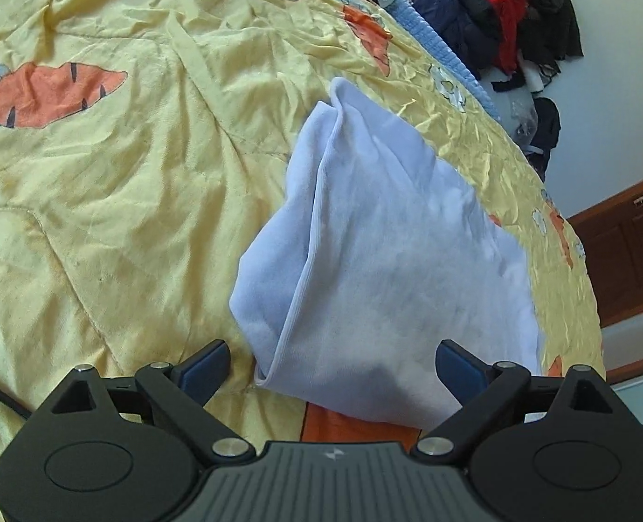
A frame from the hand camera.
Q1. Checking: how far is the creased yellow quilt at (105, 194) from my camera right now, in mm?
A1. 134 mm

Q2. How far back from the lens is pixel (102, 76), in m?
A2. 0.147 m

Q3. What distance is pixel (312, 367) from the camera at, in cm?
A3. 15.1 cm

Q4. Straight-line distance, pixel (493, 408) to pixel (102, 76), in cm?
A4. 22.8 cm

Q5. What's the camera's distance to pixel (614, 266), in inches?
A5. 66.6 in

